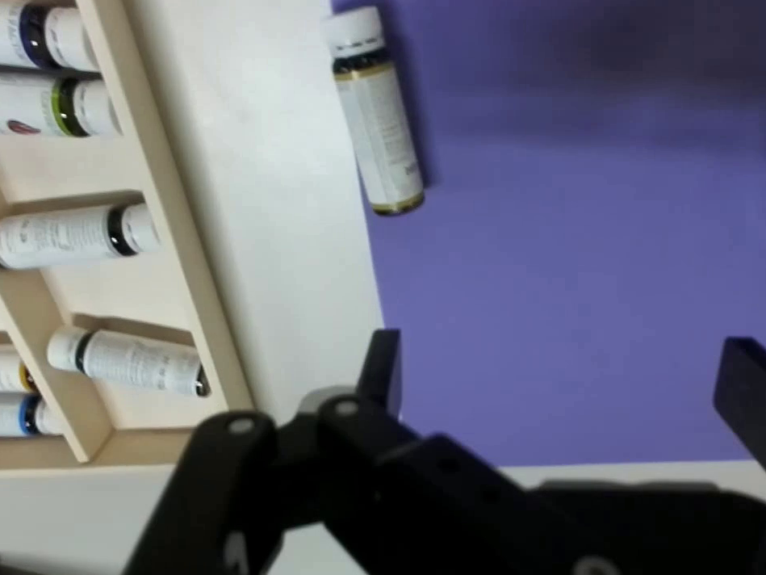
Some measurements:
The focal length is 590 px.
Question: gripper aperture needed for the white bottle at (x=116, y=358) in cm?
Answer: about 2.4 cm

Question: What is the longest dimension of the white bottle at (x=116, y=358) in cm?
Answer: about 7.8 cm

Question: Say the depth of the purple sheet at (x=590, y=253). (Unit: cm)
Answer: about 28.2 cm

